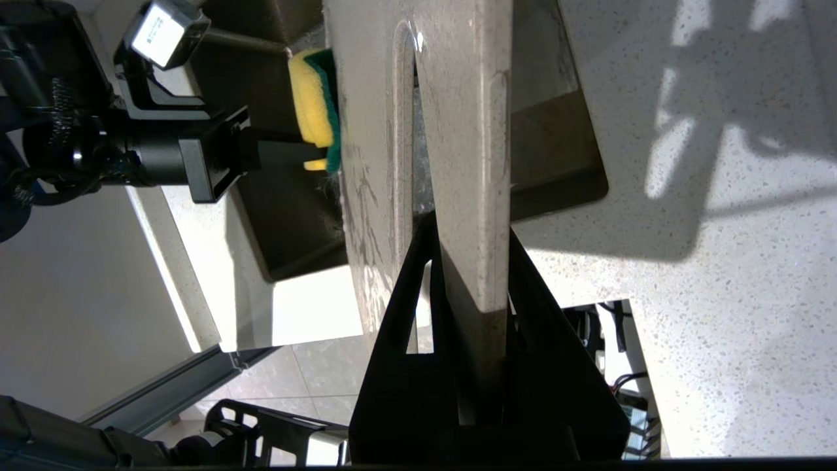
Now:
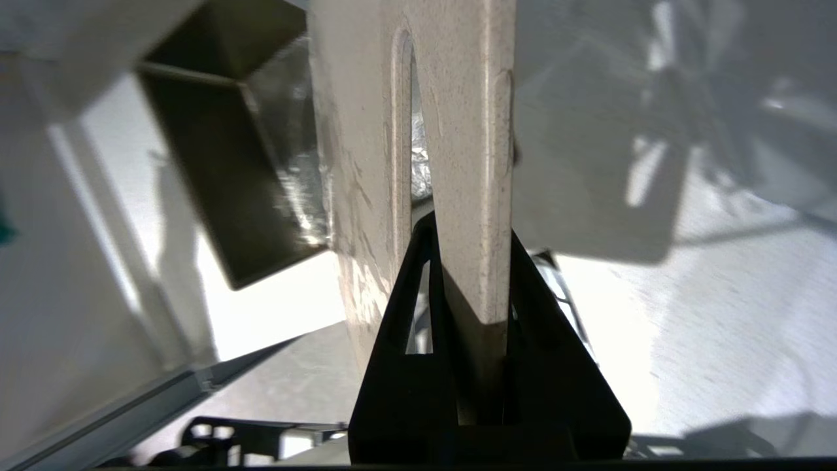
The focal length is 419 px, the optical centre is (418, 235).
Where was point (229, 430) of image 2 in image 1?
[254, 420]
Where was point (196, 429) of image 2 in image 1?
[223, 411]
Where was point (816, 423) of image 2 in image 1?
out of view
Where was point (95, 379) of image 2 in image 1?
[127, 354]
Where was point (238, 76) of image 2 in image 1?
[285, 41]
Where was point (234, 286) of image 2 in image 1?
[269, 280]
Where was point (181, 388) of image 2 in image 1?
[211, 366]
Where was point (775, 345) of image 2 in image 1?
out of view
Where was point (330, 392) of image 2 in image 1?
[354, 357]
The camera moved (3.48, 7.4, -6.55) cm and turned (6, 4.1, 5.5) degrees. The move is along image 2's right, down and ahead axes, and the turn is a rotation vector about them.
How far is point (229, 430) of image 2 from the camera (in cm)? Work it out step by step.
Match in image 1: (254, 420)
Lens distortion: small
Corrected for the turn = (254, 420) rotated by (-6, -4.1, -5.5) degrees = (230, 500)
Disparity in y = 500 - 430 = 70 px
Pixels from centre = 500 - 235 = 265 px
Depth = (focal length × move down - pixels from centre × move ahead) / disparity = (419 × 7.4 - 265 × (-6.55)) / 70 = (3100.6 - (-1735.75)) / 70 = 4836.35 / 70 = 69.1 cm
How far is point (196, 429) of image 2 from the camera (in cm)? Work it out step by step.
Match in image 1: (223, 411)
Lens distortion: small
Corrected for the turn = (223, 411) rotated by (-6, -4.1, -5.5) degrees = (195, 495)
Disparity in y = 495 - 429 = 66 px
Pixels from centre = 495 - 235 = 260 px
Depth = (focal length × move down - pixels from centre × move ahead) / disparity = (419 × 7.4 - 260 × (-6.55)) / 66 = (3100.6 - (-1703)) / 66 = 4803.6 / 66 = 72.8 cm
